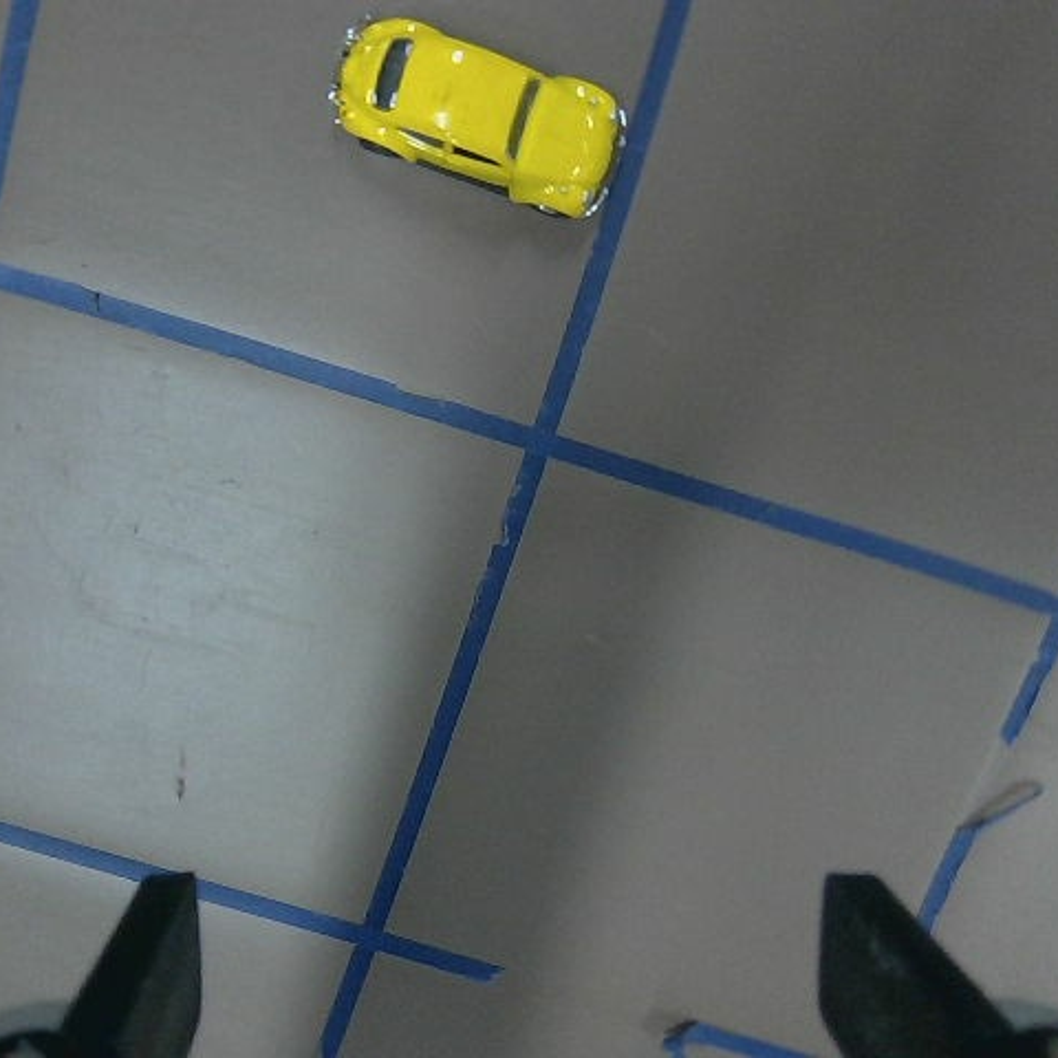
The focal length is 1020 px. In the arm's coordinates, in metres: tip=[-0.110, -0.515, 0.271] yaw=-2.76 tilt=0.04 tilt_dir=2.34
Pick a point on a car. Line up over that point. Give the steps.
Car: at (424, 98)
Spot straight below the gripper: (447, 570)
Gap right in the picture ≈ -0.005 m
Gap up in the picture ≈ 0.183 m
Picture right, in the arm's axes = (cos(yaw), sin(yaw)) = (cos(-2.76), sin(-2.76)) = (-0.928, -0.372)
Picture up, in the arm's axes = (-sin(yaw), cos(yaw)) = (0.372, -0.928)
Move = gap right × picture right + gap up × picture up = -0.005 × (-0.928, -0.372) + 0.183 × (0.372, -0.928) = (0.073, -0.168) m
Target = tip + move = (-0.110, -0.515) + (0.073, -0.168) = (-0.037, -0.683) m
Distance to move = √(0.073² + (-0.168)²) = 0.183 m
Lined up before moving (within 0.02 m)? 0.183 ≥ 0.02, so no
